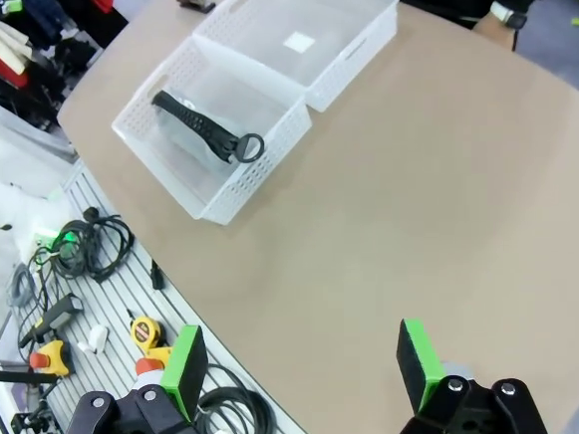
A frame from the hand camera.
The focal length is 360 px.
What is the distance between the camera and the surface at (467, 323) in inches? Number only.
14.3
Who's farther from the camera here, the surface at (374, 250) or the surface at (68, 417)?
surface at (68, 417)
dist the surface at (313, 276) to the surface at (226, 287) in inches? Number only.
4.8
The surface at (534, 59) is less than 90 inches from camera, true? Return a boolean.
True
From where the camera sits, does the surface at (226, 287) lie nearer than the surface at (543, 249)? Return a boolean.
False
